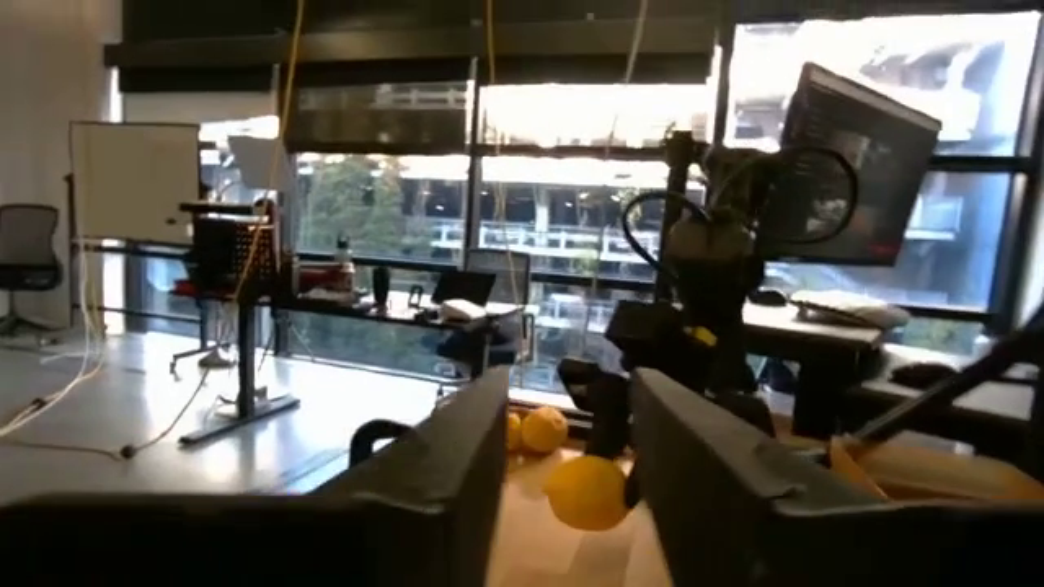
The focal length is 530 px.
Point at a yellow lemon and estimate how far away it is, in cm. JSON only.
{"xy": [584, 481], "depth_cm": 36.4}
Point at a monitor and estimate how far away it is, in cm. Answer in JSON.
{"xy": [845, 119], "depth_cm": 104.2}
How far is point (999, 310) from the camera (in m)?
2.722
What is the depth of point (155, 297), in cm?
419.8
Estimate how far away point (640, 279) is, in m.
3.408
